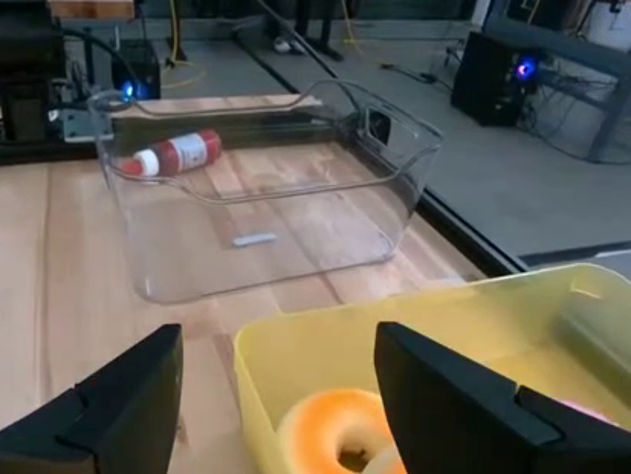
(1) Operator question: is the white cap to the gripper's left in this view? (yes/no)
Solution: Yes
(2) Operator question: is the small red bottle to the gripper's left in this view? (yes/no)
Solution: Yes
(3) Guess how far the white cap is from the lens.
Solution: I'd say 19.7 in.
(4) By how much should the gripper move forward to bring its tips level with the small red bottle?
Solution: It's 17.2 in.
